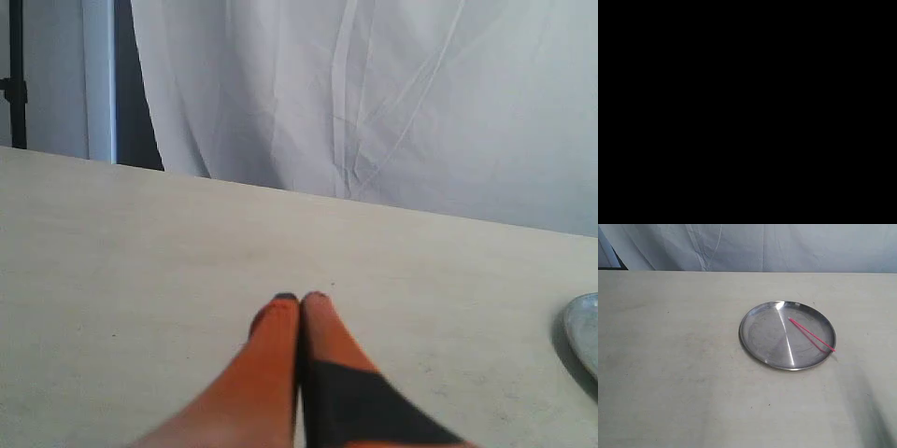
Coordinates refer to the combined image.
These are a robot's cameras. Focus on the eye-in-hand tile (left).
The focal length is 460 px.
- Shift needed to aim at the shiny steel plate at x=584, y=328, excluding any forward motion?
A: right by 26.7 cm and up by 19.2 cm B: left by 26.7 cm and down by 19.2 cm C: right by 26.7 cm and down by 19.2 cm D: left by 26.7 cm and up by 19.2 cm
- C: right by 26.7 cm and down by 19.2 cm
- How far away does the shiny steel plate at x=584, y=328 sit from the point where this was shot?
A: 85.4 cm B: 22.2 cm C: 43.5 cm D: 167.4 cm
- C: 43.5 cm
